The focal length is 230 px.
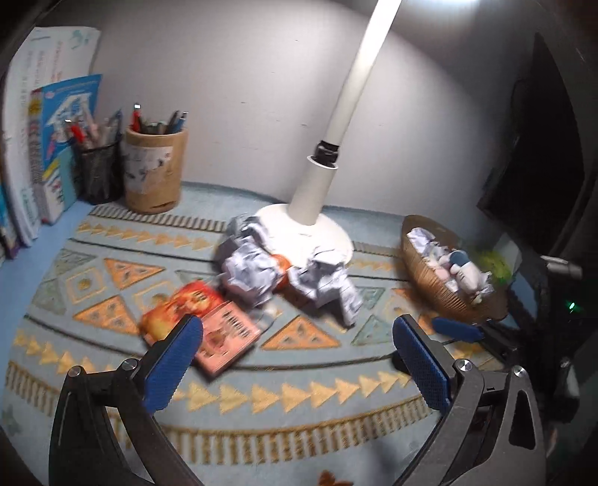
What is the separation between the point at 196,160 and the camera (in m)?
0.34

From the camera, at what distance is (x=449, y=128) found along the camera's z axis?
13.85 inches

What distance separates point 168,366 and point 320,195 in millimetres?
302

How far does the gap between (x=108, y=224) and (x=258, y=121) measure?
27.6 centimetres

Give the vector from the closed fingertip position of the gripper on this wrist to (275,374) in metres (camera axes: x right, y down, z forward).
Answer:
(-0.019, 0.077, 0.053)

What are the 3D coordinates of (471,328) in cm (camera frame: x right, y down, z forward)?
(16.9, 7.6, 16.6)

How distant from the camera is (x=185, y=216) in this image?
1.022 ft

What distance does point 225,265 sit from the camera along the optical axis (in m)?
0.20

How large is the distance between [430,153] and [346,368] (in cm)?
43.3

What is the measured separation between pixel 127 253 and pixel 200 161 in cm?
19.8

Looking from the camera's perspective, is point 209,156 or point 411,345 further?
point 209,156

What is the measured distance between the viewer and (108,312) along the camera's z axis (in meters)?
0.16

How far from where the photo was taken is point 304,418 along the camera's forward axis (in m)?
0.16

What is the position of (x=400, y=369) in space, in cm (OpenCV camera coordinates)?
(12.1, 13.9, 22.0)

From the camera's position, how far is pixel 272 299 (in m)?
0.25

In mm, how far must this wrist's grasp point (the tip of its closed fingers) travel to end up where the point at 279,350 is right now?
98

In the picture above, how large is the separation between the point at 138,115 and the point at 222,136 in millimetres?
145

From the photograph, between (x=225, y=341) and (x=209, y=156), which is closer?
(x=225, y=341)

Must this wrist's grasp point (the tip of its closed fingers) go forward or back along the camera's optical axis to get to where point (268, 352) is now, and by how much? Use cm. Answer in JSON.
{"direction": "forward", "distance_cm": 6.9}

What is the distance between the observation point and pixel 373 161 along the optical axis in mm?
391

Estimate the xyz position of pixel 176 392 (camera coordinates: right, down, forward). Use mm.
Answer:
(-97, 115, 140)

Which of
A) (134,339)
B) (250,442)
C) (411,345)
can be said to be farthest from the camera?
(134,339)

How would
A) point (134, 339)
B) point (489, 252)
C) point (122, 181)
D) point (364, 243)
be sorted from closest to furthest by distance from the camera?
1. point (134, 339)
2. point (122, 181)
3. point (364, 243)
4. point (489, 252)

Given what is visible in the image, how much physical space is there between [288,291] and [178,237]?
0.524 ft

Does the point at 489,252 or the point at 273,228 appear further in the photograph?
the point at 489,252

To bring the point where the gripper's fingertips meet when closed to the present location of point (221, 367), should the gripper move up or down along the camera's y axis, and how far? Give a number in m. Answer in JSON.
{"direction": "down", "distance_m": 0.058}

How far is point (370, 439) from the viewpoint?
0.15 m
